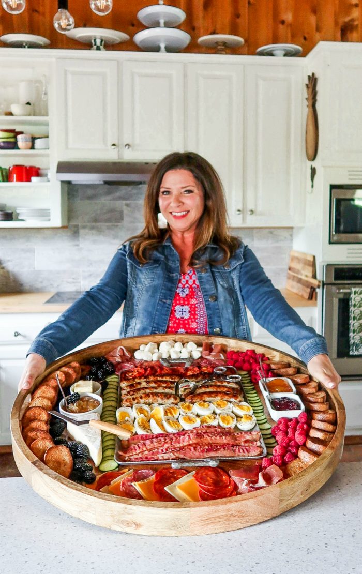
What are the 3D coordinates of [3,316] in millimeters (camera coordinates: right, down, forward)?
(-1102, 182, 3221)

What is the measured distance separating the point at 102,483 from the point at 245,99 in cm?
299

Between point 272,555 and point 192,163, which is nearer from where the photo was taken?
point 272,555

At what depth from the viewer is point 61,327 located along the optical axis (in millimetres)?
1730

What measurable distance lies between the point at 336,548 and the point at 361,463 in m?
0.43

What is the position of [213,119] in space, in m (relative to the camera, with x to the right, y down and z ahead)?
(0.22, -1.13, 3.47)

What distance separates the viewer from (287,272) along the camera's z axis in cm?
405

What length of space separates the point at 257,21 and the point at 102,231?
1935 millimetres

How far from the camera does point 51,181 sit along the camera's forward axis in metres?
3.43

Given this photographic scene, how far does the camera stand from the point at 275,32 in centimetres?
387

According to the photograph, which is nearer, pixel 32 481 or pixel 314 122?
pixel 32 481

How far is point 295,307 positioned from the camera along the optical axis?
11.1 ft

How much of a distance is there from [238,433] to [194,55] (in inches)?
112

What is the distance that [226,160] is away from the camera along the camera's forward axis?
11.5ft

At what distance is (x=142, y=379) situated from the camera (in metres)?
1.61

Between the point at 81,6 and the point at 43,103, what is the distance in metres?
0.80

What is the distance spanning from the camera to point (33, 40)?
3.37m

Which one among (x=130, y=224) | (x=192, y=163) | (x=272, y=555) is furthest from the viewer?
(x=130, y=224)

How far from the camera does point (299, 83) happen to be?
3.52 meters

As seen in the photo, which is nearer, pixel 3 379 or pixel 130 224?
pixel 3 379

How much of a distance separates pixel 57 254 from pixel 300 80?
2128 millimetres

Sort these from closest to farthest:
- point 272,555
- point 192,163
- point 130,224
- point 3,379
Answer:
point 272,555, point 192,163, point 3,379, point 130,224

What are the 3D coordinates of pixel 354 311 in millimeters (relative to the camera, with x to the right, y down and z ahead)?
(1135, 157, 3387)
